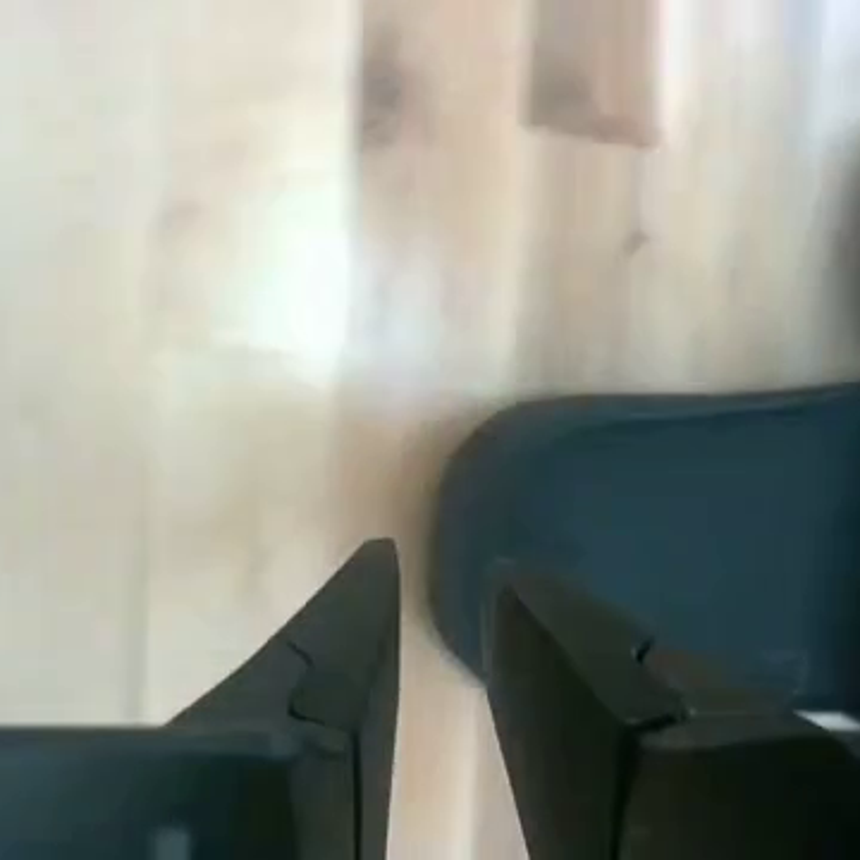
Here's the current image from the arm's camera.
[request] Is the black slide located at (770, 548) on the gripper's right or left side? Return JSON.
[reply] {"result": "right"}
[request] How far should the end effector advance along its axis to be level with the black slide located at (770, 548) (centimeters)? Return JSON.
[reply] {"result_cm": 8.1}
